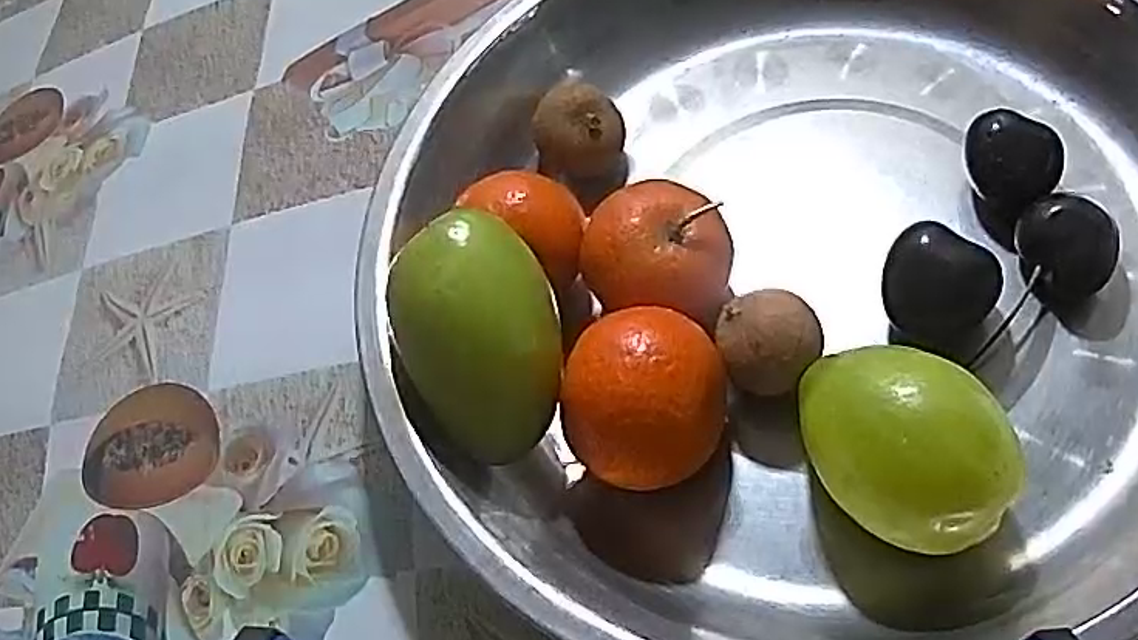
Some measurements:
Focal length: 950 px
Would a sticker reading 'bigger of the pair' be misplaced if it went on the green fruit at pixel (x=906, y=438) rather than the steel bowl at pixel (x=795, y=54)? -> Yes.
If a gripper can open just wide enough to grasp the green fruit at pixel (x=906, y=438), can it open wide enough to grasp the steel bowl at pixel (x=795, y=54)? -> No.
